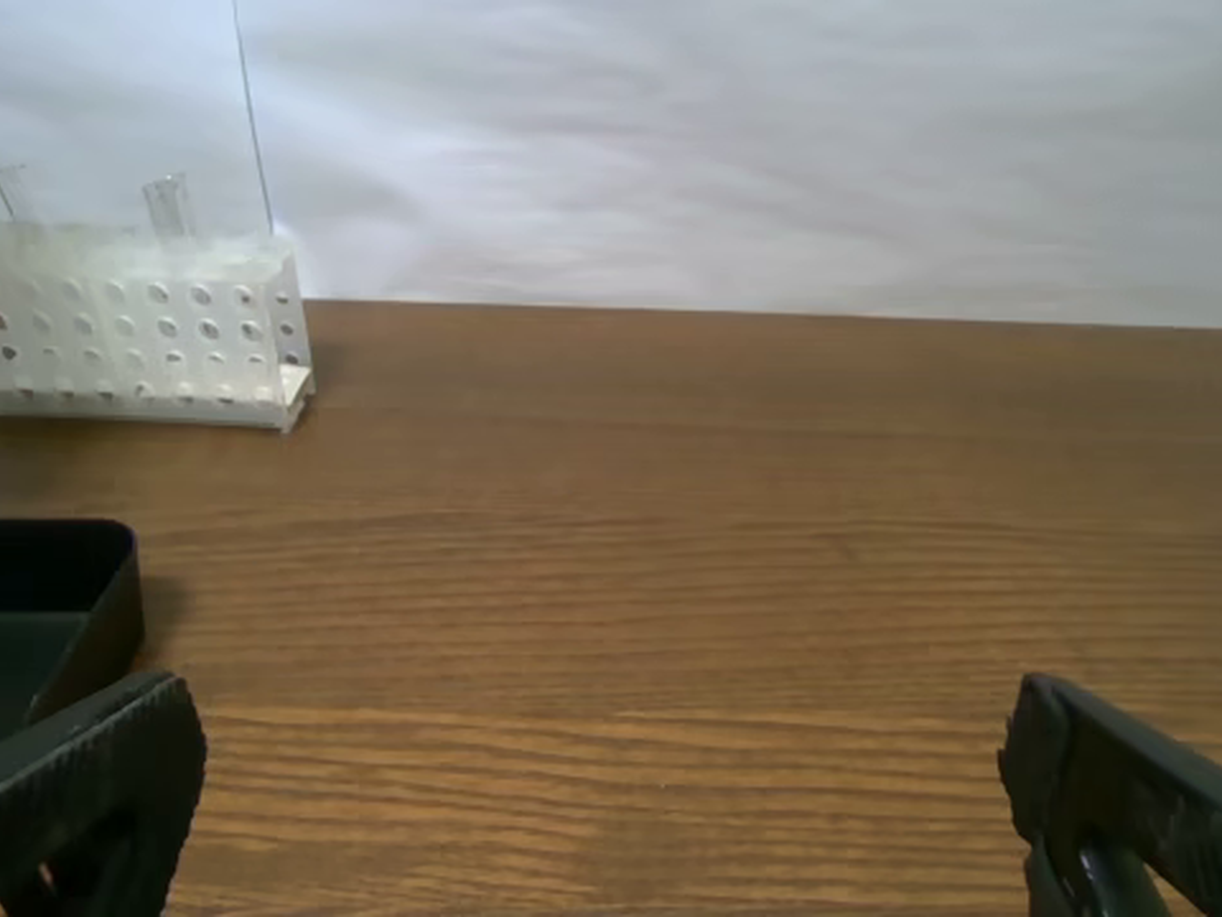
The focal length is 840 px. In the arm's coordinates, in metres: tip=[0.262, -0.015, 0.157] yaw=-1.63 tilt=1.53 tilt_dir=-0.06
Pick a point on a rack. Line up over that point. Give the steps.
Rack: pixel (123, 324)
Spot straight below the gripper: below the picture
Error right in the picture: about -0.251 m
Error up in the picture: about 0.332 m
Picture right, in the arm's axes = (cos(yaw), sin(yaw)) = (cos(-1.63), sin(-1.63)) = (-0.059, -0.998)
Picture up, in the arm's axes = (-sin(yaw), cos(yaw)) = (0.998, -0.059)
Move = error right * picture right + error up * picture up = -0.251 * (-0.059, -0.998) + 0.332 * (0.998, -0.059) = (0.346, 0.231) m
Goal = tip + move = (0.262, -0.015) + (0.346, 0.231) = (0.608, 0.216) m
Distance to move = sqrt(0.346^2 + 0.231^2) = 0.416 m
Lined up before moving (within 0.02 m)? 0.416 >= 0.02, so no
